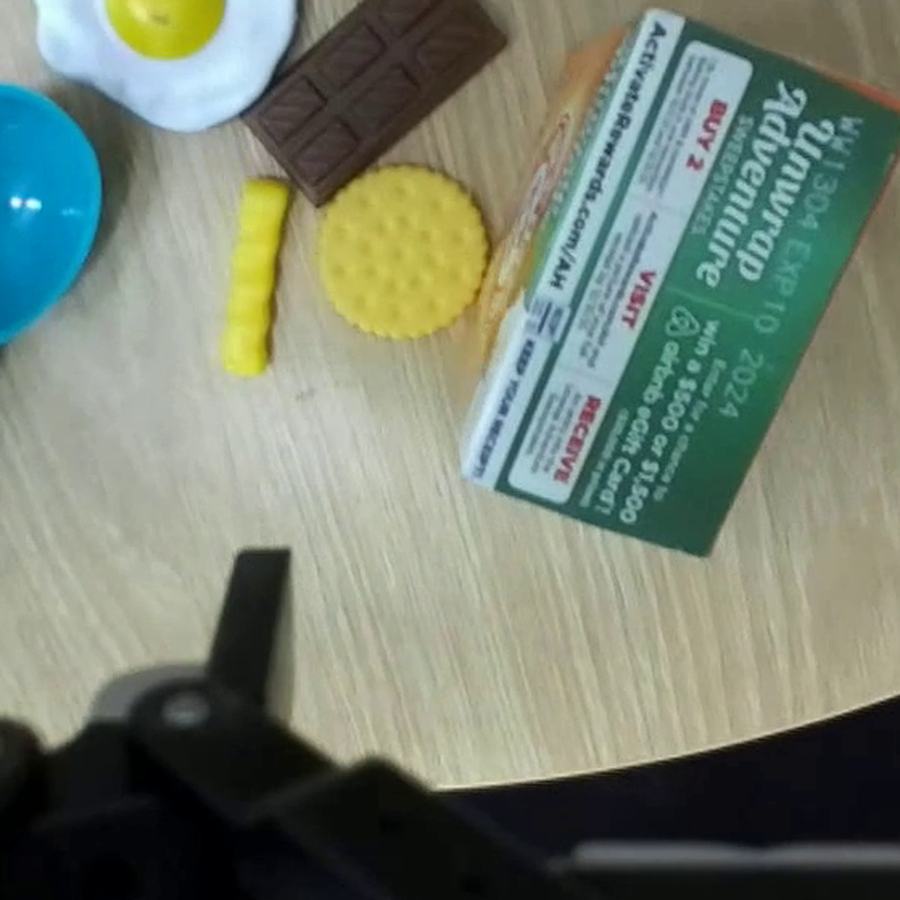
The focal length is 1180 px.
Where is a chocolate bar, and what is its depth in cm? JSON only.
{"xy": [417, 37], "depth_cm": 30.5}
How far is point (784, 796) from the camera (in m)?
0.66
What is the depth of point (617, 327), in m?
0.21
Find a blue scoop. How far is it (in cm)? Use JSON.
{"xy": [2, 222], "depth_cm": 31.2}
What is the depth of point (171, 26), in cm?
30.3
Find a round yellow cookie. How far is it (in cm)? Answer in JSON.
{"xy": [403, 227], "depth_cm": 32.2}
